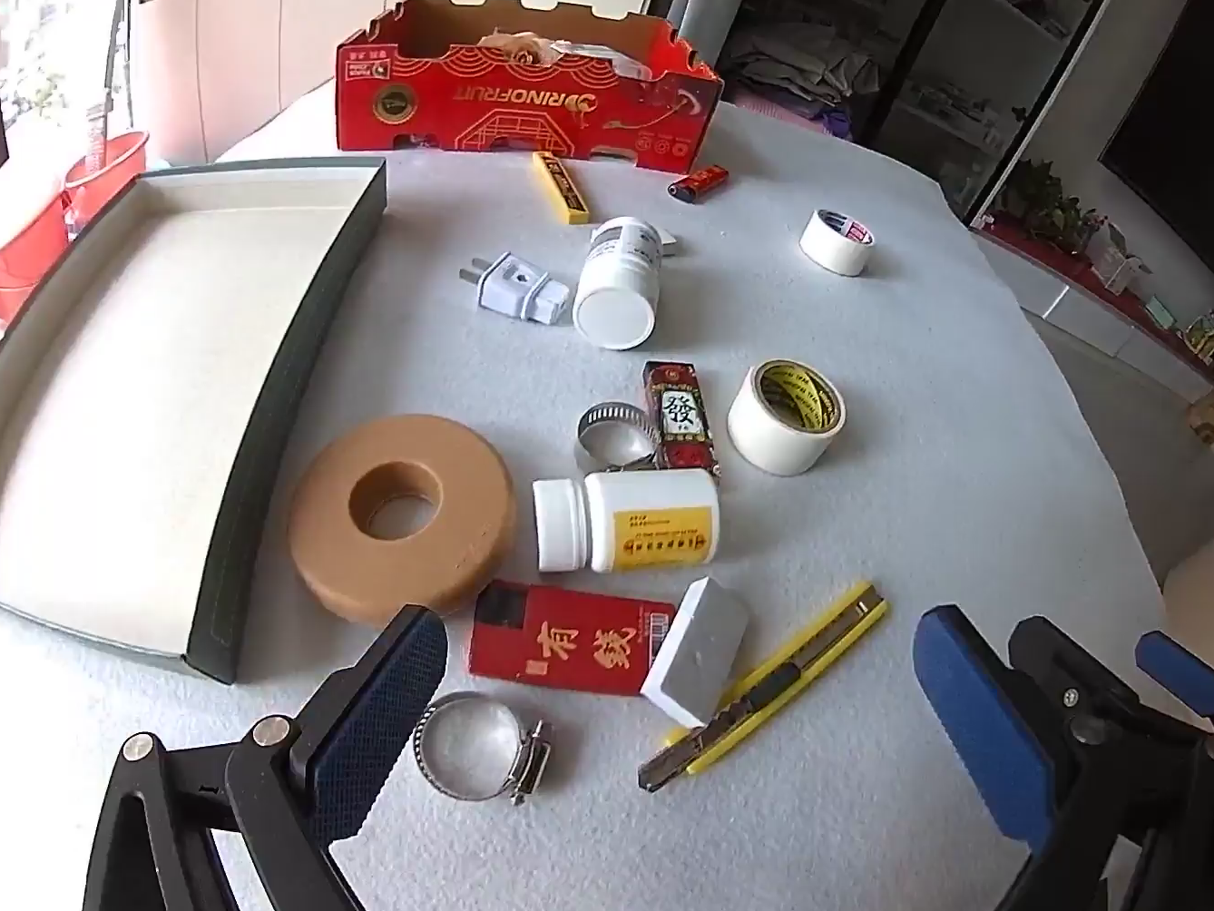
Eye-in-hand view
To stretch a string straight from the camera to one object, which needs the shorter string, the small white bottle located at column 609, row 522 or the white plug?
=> The small white bottle
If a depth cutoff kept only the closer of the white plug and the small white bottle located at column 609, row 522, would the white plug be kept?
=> No
